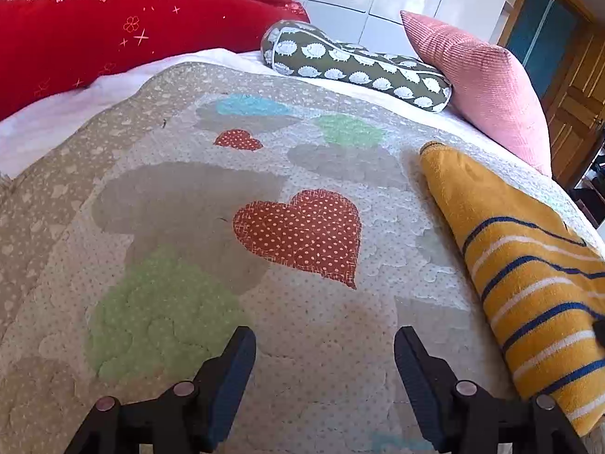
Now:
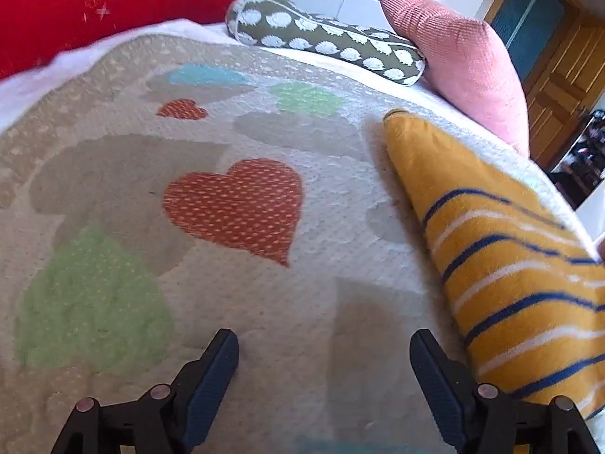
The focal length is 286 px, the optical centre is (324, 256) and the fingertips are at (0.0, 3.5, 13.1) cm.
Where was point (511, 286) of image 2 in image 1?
[538, 301]
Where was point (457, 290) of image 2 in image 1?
[494, 307]
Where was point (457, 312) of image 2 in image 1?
[494, 325]
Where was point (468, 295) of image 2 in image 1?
[503, 311]
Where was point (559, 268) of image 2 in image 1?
[579, 283]
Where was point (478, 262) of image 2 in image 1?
[510, 281]
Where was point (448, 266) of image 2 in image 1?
[485, 286]
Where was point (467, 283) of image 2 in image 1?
[502, 300]
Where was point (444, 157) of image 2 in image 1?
[477, 187]
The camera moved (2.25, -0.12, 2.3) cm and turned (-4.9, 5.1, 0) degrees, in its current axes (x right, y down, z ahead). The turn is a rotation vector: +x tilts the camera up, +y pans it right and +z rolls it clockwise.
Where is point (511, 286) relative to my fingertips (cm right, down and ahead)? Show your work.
Match in image 1: (538, 301)
Lens distortion: too large to triangulate
Depth ≈ 12.6 cm
Right of the camera ≈ 9.7 cm
Down from the camera ≈ 1.6 cm
From the fingertips = (right, down, depth) - fingertips = (9.7, 1.6, 12.6) - (0.0, 3.5, 13.1) = (9.7, -1.9, -0.5) cm
Between the fingers? no
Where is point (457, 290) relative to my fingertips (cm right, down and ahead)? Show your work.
Match in image 1: (494, 307)
Lens distortion: too large to triangulate
Depth ≈ 15.1 cm
Right of the camera ≈ 7.6 cm
Down from the camera ≈ 2.0 cm
From the fingertips = (right, down, depth) - fingertips = (7.6, 2.0, 15.1) - (0.0, 3.5, 13.1) = (7.6, -1.5, 2.0) cm
Between the fingers? no
